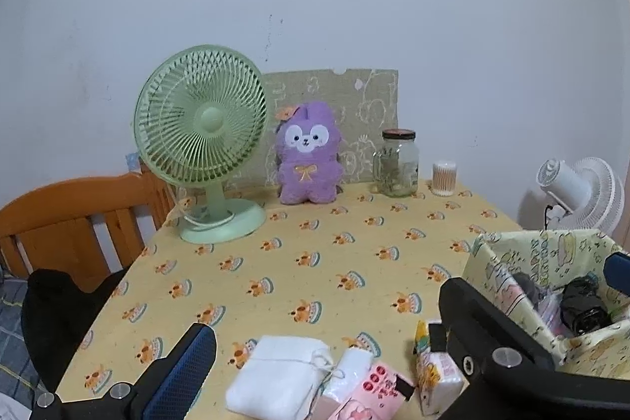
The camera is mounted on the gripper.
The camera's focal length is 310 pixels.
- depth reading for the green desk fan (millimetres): 369
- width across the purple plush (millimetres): 124
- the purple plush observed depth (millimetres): 614
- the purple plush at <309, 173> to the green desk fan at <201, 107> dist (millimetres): 282
